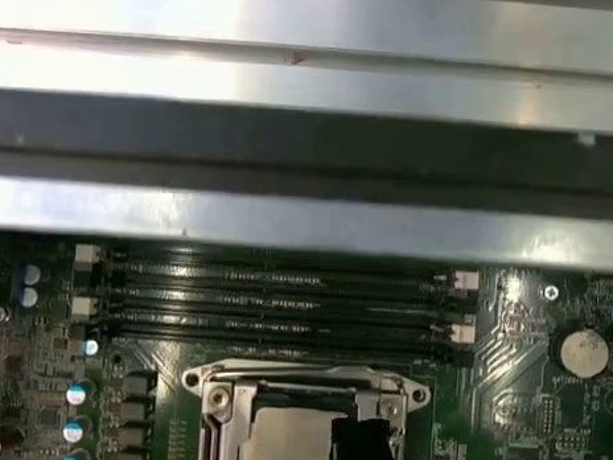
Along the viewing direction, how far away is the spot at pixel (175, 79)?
247 mm
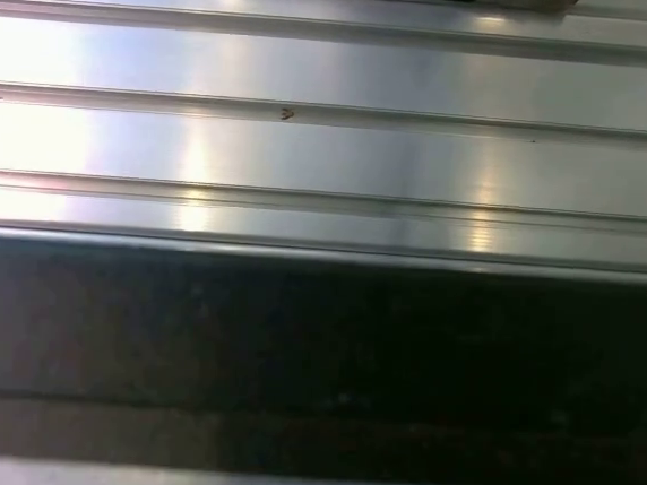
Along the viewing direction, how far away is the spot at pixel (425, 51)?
209 mm
